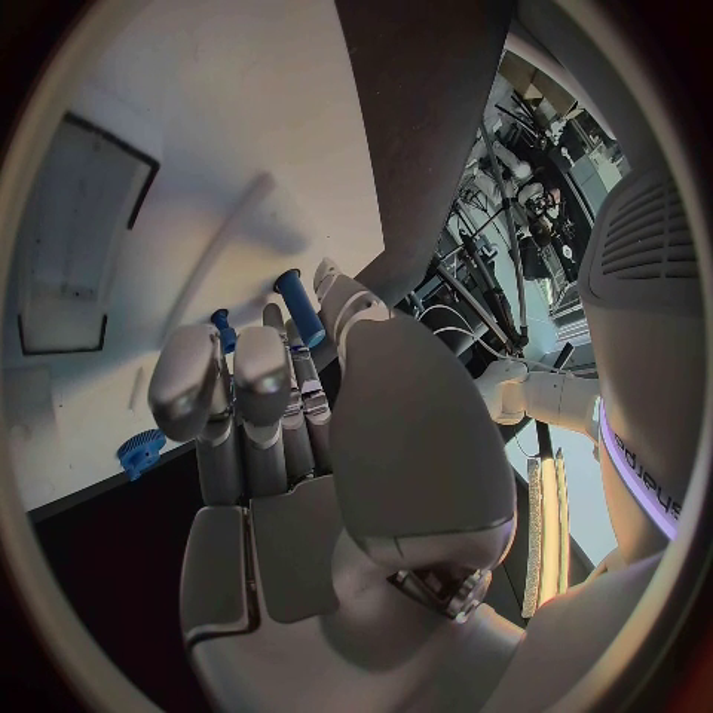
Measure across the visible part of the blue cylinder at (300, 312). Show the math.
Actual size ~ 4.7 cm
Endpoints: (284, 274), (315, 345)
Size in pixels = sqrt((315 - 284)**2 + (345 - 274)**2) = 77 px
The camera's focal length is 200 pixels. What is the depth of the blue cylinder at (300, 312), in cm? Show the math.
Distance from the camera = focal length * actual size / size in pixels = 200 * 4.7 / 77 = 12.2 cm
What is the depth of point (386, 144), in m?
0.100
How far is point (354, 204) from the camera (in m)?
0.130
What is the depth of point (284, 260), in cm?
12.6
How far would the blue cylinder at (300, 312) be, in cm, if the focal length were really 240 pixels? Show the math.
Distance from the camera = focal length * actual size / size in pixels = 240 * 4.7 / 77 = 14.6 cm
